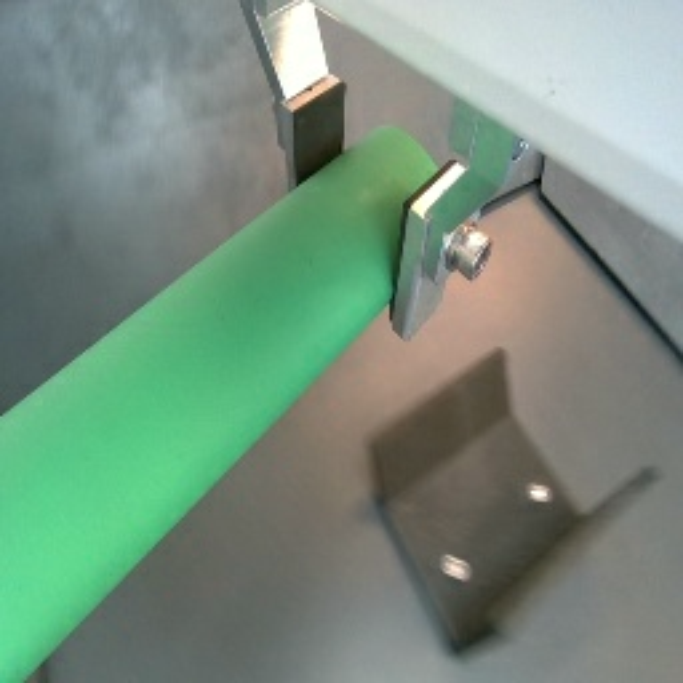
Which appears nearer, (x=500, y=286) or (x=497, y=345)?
(x=497, y=345)

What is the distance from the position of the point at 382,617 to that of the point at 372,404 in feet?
0.370

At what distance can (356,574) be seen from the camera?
0.869 feet

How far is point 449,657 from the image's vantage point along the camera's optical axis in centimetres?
24.8

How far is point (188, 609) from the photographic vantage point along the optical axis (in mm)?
249

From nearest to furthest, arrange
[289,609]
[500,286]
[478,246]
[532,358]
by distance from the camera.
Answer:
1. [478,246]
2. [289,609]
3. [532,358]
4. [500,286]

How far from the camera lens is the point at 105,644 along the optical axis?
237 millimetres

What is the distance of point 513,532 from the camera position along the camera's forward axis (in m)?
0.277

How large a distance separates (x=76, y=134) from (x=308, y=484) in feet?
0.779

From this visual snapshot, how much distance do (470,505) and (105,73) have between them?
334 millimetres

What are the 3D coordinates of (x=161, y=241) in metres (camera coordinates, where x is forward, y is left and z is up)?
(0.305, 0.126, 0.057)

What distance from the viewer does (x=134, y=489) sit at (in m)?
0.100

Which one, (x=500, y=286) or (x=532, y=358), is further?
(x=500, y=286)

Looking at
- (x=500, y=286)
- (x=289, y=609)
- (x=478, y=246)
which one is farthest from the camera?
(x=500, y=286)

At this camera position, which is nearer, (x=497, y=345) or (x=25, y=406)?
(x=25, y=406)

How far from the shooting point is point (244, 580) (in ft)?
0.848

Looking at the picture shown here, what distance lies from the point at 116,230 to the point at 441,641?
296mm

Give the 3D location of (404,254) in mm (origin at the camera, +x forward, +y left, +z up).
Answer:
(123, -21, 20)

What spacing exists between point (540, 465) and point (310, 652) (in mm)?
186

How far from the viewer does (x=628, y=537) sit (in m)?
0.289

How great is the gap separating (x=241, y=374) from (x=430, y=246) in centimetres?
5.9

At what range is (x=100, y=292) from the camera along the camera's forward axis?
0.291m

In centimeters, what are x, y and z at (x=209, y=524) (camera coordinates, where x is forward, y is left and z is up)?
(27.2, 8.1, -8.8)
